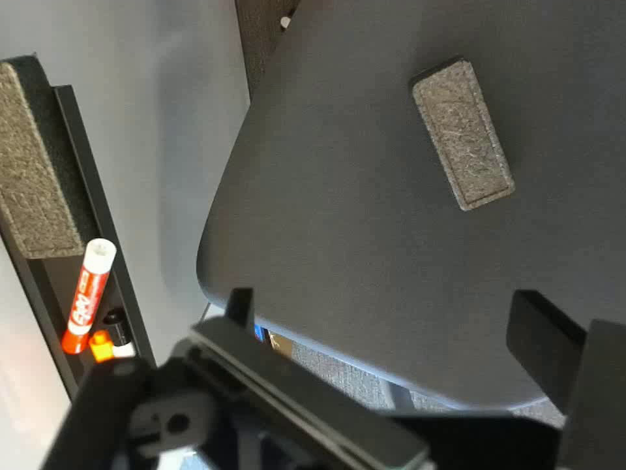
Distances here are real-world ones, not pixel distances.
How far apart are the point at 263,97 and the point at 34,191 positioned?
22.4 centimetres

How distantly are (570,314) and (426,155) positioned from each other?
229 millimetres

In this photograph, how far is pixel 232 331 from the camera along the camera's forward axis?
0.368ft

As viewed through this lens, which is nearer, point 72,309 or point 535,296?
point 535,296

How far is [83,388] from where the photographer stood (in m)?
0.091

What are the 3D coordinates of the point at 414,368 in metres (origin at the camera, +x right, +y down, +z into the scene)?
(0.116, 0.153, 0.554)

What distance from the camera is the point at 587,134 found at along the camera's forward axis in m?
0.437

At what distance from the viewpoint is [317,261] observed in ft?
1.692

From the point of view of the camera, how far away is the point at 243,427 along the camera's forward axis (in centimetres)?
9.5

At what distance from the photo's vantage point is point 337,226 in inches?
19.63

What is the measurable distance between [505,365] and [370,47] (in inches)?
14.52

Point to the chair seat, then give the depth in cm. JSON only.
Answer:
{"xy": [343, 195], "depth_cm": 48.5}

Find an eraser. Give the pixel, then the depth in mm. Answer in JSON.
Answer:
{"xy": [463, 134], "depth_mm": 439}

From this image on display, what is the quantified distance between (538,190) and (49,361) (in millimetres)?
463

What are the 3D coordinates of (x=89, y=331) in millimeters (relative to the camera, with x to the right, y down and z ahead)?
(-187, 80, 392)

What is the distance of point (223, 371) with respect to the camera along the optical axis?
0.102 metres

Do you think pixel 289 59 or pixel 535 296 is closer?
pixel 535 296

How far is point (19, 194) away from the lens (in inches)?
12.64

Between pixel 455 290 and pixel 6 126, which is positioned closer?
pixel 6 126
